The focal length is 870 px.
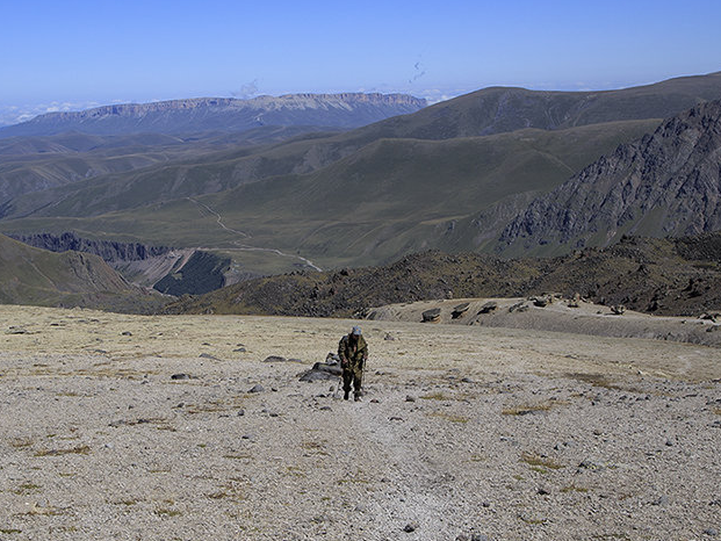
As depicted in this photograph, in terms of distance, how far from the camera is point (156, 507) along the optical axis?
1728 cm

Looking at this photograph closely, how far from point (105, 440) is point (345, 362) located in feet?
32.2

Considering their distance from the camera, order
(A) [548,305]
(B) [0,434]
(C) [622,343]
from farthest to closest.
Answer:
(A) [548,305] > (C) [622,343] > (B) [0,434]

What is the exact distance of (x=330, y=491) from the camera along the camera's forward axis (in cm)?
1904

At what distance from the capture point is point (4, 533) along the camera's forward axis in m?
15.3

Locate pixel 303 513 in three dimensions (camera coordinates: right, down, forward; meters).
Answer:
(-1.16, 4.94, 17.40)

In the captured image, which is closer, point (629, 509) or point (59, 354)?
point (629, 509)

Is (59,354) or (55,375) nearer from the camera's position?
(55,375)

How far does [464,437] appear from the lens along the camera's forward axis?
24795 mm

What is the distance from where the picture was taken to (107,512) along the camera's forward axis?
16845mm

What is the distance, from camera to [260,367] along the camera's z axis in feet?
133

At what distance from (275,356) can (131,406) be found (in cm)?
1688

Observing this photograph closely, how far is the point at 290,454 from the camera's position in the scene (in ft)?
72.9

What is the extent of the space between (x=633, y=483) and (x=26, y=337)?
4364cm

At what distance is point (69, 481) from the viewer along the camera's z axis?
1904 cm

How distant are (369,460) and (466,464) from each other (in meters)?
2.38

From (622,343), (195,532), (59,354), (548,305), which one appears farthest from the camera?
(548,305)

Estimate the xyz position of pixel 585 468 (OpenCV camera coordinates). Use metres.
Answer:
(5.37, 4.79, 21.36)

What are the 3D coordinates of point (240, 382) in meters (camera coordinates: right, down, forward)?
(-4.87, 4.57, 34.88)

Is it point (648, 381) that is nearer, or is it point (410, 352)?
point (648, 381)

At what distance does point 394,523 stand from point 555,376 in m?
24.0

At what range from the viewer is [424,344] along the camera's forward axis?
53.6 m

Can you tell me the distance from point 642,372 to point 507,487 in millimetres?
27050
